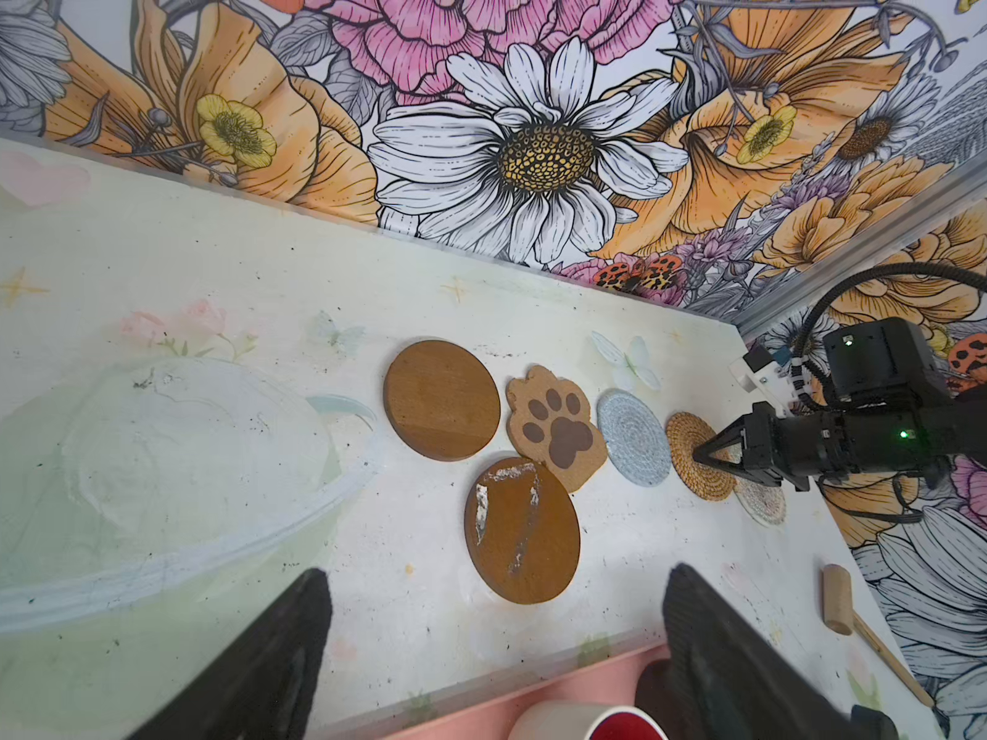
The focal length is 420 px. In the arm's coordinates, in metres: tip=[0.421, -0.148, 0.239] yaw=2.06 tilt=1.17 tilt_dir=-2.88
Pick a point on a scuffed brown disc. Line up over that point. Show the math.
Scuffed brown disc: pixel (521, 517)
Going straight down, the gripper lands at: (319, 659)
Offset right in the image ≈ 0.139 m
Offset up in the image ≈ 0.095 m
Image right, in the arm's axes = (cos(yaw), sin(yaw)) = (cos(2.06), sin(2.06)) = (-0.470, 0.883)
Image up, in the arm's axes = (-sin(yaw), cos(yaw)) = (-0.883, -0.470)
Move = offset right × image right + offset up × image up = 0.139 × (-0.470, 0.883) + 0.095 × (-0.883, -0.470) = (-0.149, 0.078) m
Target = tip + move = (0.421, -0.148) + (-0.149, 0.078) = (0.272, -0.070) m
Distance to move = √((-0.149)² + 0.078²) = 0.168 m
Already lined up (within 0.02 m)? 0.168 ≥ 0.02, so no
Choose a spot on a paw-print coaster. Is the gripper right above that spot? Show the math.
Paw-print coaster: pixel (554, 435)
Going straight down, the gripper lands at: (319, 659)
Offset right in the image ≈ 0.184 m
Offset up in the image ≈ 0.180 m
Image right, in the arm's axes = (cos(yaw), sin(yaw)) = (cos(2.06), sin(2.06)) = (-0.470, 0.883)
Image up, in the arm's axes = (-sin(yaw), cos(yaw)) = (-0.883, -0.470)
Move = offset right × image right + offset up × image up = 0.184 × (-0.470, 0.883) + 0.180 × (-0.883, -0.470) = (-0.245, 0.078) m
Target = tip + move = (0.421, -0.148) + (-0.245, 0.078) = (0.176, -0.070) m
Distance to move = √((-0.245)² + 0.078²) = 0.257 m
Lined up (within 0.02 m)? 0.257 ≥ 0.02, so no
